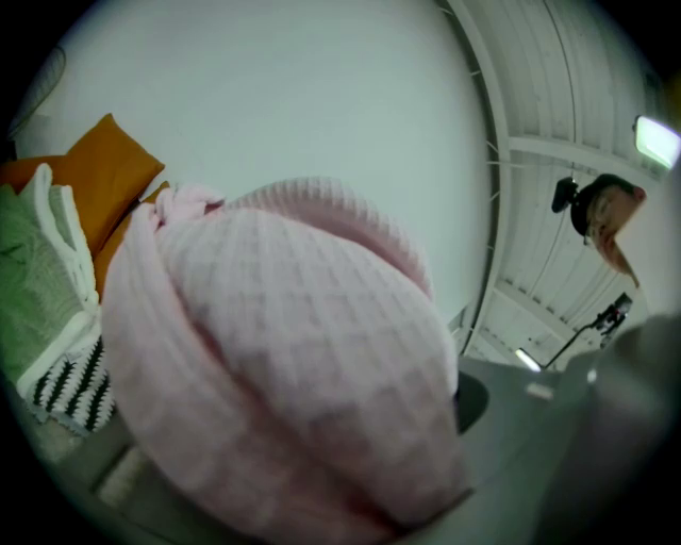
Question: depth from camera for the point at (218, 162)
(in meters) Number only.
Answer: 0.448

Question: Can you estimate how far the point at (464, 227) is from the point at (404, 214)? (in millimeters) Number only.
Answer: 766

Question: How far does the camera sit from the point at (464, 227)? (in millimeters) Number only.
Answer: 1210

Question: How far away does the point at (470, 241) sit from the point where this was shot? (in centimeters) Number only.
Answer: 135.5

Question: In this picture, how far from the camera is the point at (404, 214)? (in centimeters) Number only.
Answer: 91.8

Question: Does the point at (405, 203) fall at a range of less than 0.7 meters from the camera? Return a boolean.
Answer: false

